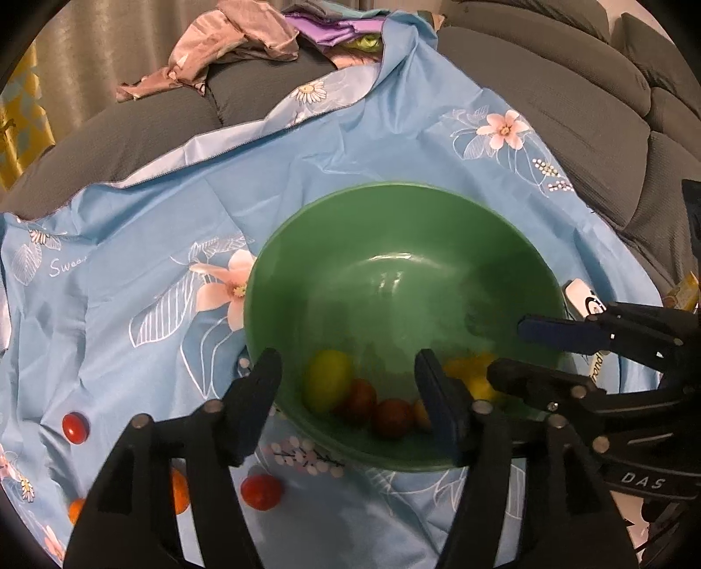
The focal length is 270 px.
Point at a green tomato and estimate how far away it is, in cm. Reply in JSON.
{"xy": [329, 374], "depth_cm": 15.9}
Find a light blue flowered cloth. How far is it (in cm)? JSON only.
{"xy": [125, 289], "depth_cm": 23.7}
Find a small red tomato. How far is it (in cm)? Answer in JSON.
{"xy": [261, 490], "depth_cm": 12.7}
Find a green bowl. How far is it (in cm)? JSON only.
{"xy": [378, 273], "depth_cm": 24.3}
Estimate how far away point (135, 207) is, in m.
0.331
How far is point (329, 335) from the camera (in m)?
0.212
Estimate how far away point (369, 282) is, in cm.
24.0
